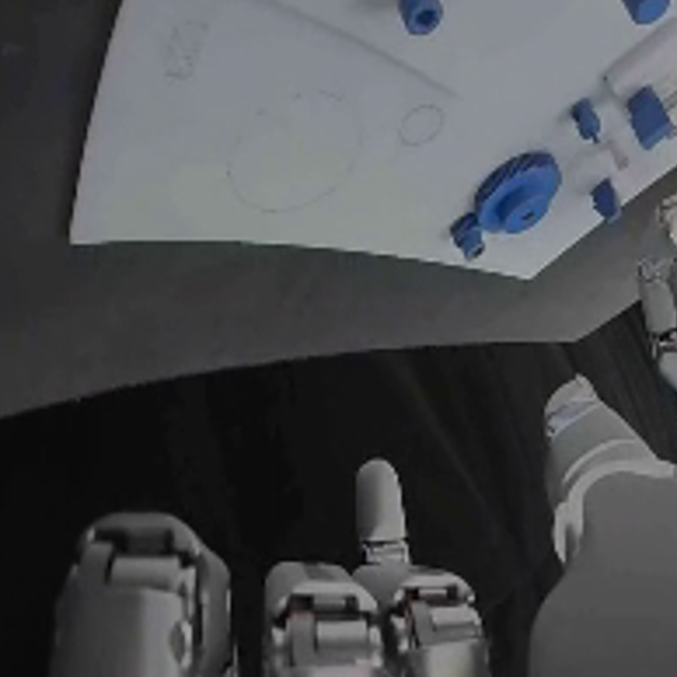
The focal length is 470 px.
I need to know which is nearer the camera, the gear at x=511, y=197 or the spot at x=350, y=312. gear at x=511, y=197
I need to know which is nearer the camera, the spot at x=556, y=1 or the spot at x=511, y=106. spot at x=556, y=1
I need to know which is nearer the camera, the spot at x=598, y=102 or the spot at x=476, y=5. spot at x=476, y=5
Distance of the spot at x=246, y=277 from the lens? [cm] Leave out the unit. 29.0
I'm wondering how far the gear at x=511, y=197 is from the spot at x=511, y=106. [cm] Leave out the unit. 6.4
